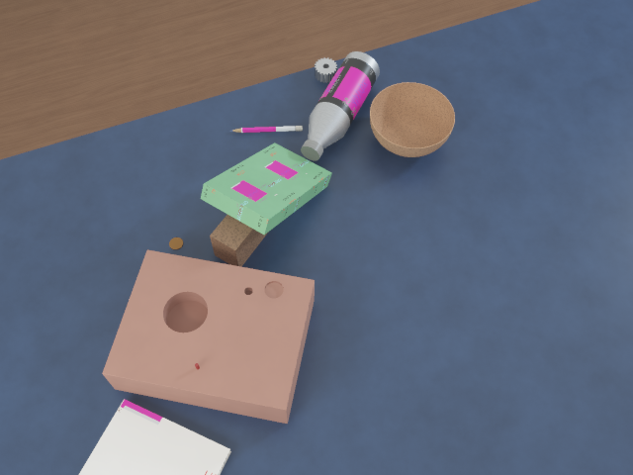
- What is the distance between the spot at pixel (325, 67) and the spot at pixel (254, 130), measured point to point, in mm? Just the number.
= 164
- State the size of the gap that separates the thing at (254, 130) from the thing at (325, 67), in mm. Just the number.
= 96
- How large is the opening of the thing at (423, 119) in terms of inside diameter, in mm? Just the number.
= 121
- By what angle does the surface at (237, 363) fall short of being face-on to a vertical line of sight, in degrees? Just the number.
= 0
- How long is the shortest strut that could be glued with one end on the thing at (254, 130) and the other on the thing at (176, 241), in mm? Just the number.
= 193
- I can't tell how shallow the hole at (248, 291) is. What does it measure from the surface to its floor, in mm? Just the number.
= 10
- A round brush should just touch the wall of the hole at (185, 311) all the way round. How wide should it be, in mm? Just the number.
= 54
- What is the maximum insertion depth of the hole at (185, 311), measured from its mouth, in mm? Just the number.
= 26
